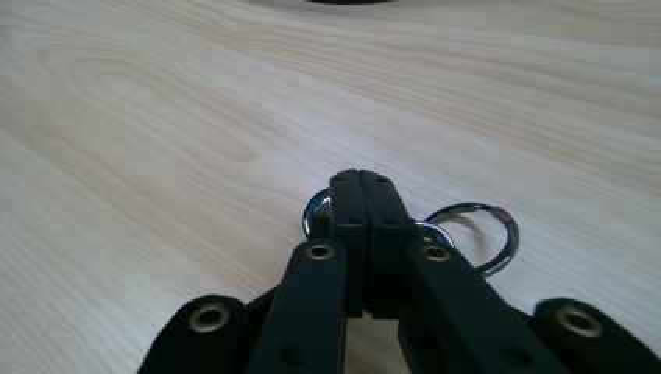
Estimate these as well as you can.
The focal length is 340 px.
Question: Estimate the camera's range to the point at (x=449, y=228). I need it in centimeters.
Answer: 11.0 cm

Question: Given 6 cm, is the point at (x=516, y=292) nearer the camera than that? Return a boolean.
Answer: false

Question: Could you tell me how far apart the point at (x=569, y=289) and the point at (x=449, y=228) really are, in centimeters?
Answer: 3.7 cm

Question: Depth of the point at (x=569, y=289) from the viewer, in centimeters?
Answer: 9.8 cm

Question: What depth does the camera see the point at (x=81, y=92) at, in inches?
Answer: 6.5 in

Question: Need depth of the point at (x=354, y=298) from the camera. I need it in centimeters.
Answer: 7.7 cm

